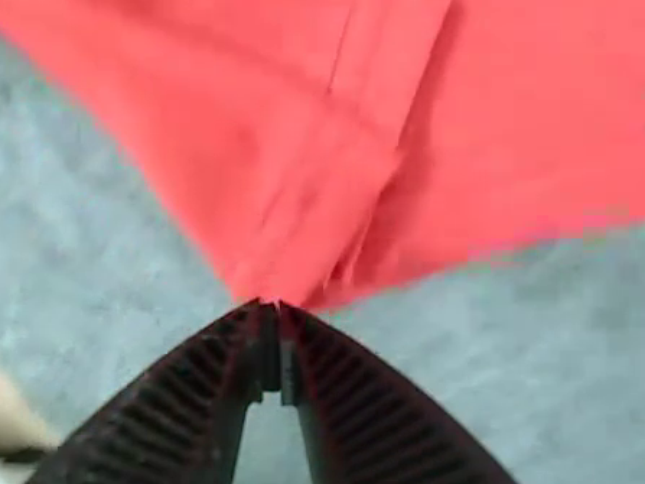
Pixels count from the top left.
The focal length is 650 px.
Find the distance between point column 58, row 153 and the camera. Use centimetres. Around 19.1 centimetres
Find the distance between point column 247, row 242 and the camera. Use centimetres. Around 18.2 centimetres
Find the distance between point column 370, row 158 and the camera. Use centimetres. Around 17.2 centimetres
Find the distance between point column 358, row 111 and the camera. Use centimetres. Around 17.1 centimetres
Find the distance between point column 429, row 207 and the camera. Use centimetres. Around 18.3 centimetres
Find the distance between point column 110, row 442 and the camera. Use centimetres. Around 9.3 centimetres
